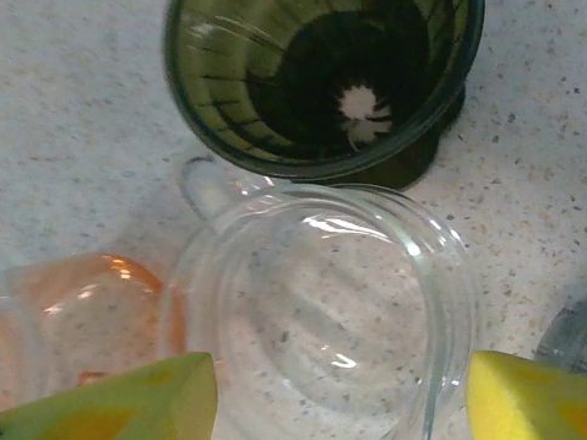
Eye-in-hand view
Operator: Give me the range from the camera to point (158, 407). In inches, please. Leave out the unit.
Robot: 3
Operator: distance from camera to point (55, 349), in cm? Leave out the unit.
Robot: 26
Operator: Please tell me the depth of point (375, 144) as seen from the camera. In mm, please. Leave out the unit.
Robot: 141
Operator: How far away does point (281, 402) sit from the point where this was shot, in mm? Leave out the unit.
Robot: 220
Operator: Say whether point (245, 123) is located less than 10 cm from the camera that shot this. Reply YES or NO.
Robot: NO
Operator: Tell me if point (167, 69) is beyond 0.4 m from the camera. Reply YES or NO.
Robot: NO
